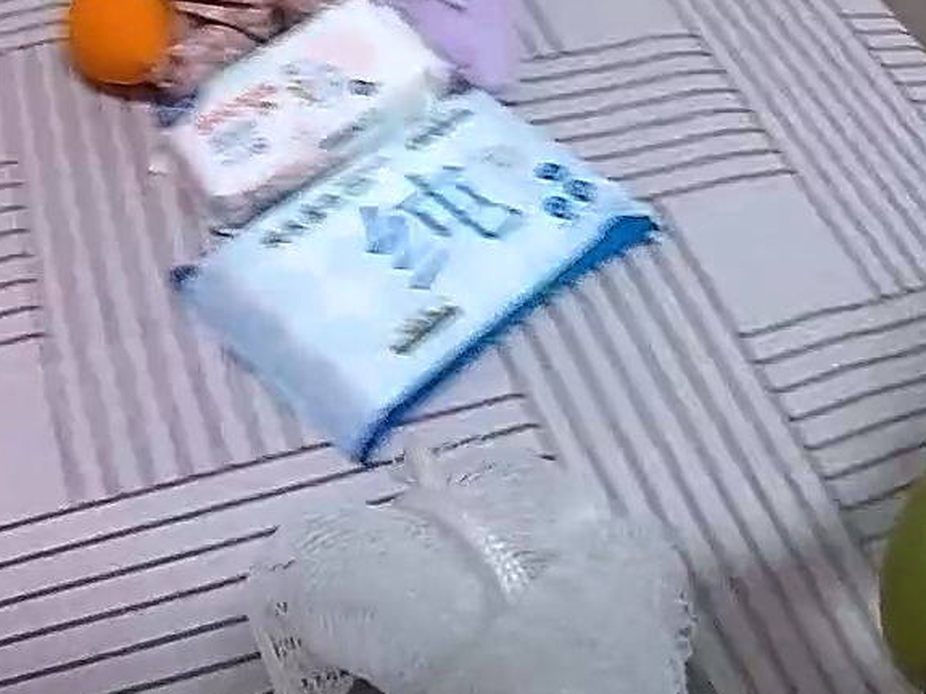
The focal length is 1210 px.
In this frame rotated by 180 degrees, is the blue tissue pack at (419,264) to the left or right of the orange ball at (123,24)?
(1) left (2) right
Answer: 1
For a person facing the camera, which one is on their right, the orange ball at (123,24) or the smaller white pack at (306,103)?
(1) the smaller white pack (2) the orange ball
Answer: 2
